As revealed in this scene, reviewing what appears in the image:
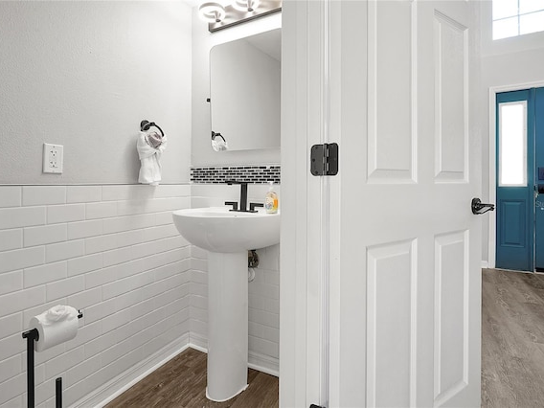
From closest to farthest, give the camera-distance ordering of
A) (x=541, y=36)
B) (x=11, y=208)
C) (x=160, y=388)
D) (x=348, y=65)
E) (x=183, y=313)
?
(x=348, y=65), (x=11, y=208), (x=160, y=388), (x=183, y=313), (x=541, y=36)

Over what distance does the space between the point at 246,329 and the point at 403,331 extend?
0.88m

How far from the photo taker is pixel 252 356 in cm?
197

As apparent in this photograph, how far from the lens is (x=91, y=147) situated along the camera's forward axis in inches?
60.7

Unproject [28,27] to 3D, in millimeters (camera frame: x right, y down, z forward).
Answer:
(-924, -669, 1287)

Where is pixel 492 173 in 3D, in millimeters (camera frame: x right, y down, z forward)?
(2561, -350, 4086)

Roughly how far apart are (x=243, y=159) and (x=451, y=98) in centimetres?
111

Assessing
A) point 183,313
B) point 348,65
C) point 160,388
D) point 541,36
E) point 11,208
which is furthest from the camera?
point 541,36

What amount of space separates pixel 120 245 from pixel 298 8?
1334 mm

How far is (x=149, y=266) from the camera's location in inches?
73.5

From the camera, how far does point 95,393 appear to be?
1569 millimetres

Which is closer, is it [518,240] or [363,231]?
[363,231]

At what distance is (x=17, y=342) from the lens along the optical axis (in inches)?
49.8

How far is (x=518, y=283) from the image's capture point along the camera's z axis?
3575mm

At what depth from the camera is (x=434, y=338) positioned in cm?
121

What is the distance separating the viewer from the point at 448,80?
125 cm

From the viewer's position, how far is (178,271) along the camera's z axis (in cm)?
208

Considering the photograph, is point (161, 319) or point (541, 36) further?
point (541, 36)

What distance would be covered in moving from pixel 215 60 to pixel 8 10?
3.42 feet

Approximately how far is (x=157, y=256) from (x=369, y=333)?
4.28ft

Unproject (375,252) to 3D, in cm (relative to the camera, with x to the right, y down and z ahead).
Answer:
(30, 14, 101)

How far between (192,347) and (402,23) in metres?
2.01

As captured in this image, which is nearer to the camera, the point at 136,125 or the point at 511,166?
the point at 136,125
